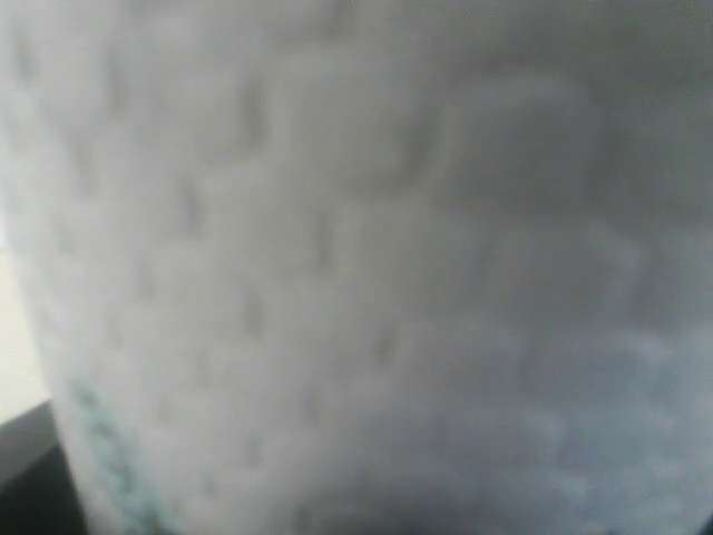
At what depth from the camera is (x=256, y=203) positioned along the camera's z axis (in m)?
0.045

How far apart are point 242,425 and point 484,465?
23 mm

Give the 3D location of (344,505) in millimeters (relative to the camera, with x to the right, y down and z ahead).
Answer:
(-1, 25, 52)

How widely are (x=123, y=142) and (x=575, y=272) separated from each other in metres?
0.038

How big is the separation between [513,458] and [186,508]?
1.23 inches

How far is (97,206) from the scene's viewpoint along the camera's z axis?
4.7 cm

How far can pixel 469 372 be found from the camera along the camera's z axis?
0.048m

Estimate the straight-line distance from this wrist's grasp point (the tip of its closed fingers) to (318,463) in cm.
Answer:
7.0

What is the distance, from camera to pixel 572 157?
0.042 meters

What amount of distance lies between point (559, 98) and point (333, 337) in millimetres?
26

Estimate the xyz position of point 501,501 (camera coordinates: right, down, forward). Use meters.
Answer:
(0.014, 0.024, 0.052)

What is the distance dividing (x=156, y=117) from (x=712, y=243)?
0.152 ft

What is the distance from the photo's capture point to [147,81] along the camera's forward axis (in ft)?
0.141

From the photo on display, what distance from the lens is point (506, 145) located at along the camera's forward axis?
4.2 cm

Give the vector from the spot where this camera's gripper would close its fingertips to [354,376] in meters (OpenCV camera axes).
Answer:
(-0.002, -0.020, -0.071)

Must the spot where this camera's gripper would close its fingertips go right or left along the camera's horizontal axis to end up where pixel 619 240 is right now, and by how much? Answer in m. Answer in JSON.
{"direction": "right", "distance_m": 0.020}

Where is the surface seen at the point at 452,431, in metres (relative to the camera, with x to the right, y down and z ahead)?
(0.009, 0.017, 0.049)

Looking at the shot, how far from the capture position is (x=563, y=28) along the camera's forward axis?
0.039 m

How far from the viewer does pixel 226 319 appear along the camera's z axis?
0.049 meters

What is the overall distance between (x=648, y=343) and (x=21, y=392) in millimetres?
374

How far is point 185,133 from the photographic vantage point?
0.144 feet
